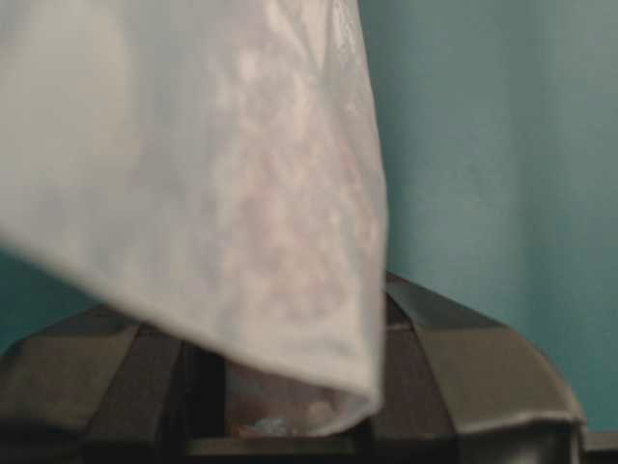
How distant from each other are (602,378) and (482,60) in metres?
0.12

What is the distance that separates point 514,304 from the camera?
7.83 inches

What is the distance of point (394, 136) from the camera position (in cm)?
22.1

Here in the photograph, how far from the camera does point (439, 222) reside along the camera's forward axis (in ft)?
0.69

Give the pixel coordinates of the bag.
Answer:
(193, 145)

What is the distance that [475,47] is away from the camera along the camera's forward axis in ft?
0.78

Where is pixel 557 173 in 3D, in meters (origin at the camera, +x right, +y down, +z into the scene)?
(0.093, -0.019, 0.219)

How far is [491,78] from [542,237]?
65 mm

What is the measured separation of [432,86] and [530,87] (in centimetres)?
3.8

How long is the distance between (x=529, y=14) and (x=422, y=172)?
87mm

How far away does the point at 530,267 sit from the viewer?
20.5 centimetres

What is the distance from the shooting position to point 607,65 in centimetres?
23.8

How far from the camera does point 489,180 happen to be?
8.52 inches

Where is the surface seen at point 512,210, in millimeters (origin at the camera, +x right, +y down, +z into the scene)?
(74, -6, 212)

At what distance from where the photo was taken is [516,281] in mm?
202

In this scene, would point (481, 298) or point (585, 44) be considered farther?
point (585, 44)
